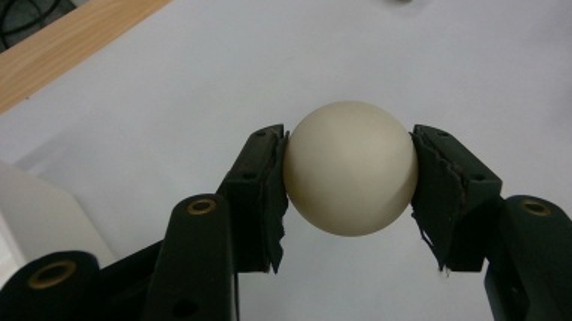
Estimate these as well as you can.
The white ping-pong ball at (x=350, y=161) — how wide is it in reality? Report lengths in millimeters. 33 mm.
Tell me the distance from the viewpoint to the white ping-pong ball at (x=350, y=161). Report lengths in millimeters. 74 mm.
